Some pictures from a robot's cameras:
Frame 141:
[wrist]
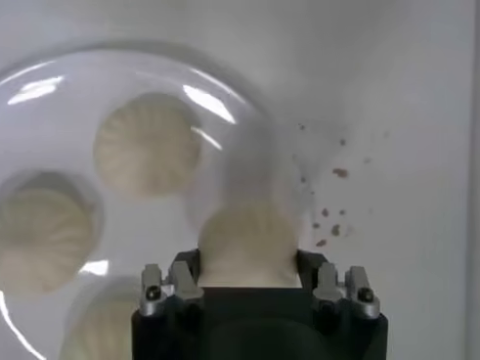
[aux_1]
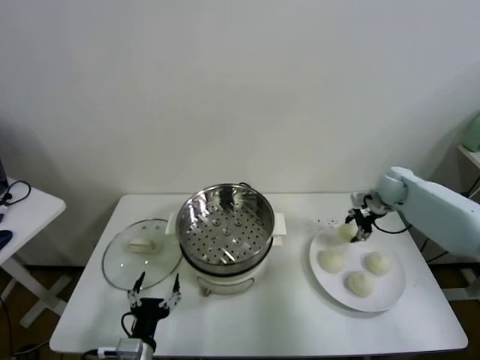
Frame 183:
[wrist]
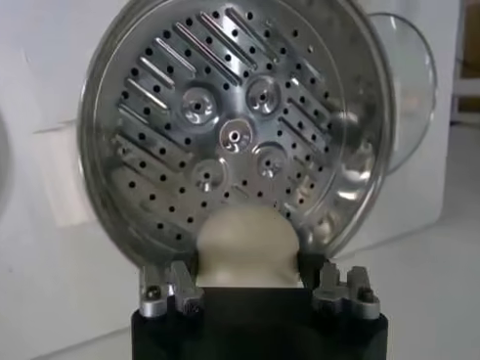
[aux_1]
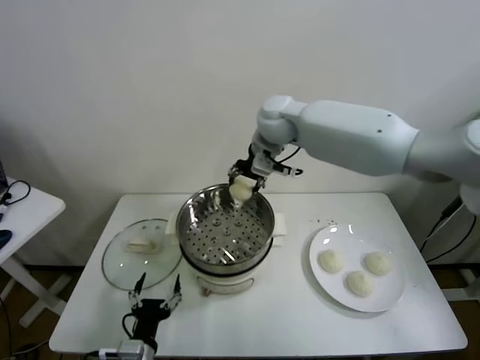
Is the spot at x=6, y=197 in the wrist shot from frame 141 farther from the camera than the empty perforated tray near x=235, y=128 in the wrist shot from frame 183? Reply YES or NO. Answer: NO
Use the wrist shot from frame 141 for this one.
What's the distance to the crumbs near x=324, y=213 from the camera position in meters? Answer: 0.327
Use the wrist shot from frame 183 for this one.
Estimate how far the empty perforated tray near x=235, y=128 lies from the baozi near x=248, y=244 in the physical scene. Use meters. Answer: 0.152
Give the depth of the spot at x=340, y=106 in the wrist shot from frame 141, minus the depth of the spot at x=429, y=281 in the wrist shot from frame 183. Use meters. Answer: -0.226
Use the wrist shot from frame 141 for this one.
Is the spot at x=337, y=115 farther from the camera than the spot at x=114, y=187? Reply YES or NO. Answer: YES
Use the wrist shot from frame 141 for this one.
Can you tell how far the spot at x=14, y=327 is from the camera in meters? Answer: 0.263
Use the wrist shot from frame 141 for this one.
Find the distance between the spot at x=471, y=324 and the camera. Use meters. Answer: 0.335
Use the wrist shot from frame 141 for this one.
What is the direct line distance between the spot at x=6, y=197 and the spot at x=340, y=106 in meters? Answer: 0.316
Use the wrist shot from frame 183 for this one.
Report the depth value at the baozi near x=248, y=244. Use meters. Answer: 0.227
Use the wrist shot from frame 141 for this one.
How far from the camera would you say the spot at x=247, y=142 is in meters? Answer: 0.304
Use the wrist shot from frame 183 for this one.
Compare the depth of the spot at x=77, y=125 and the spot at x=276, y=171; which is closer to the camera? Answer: spot at x=77, y=125
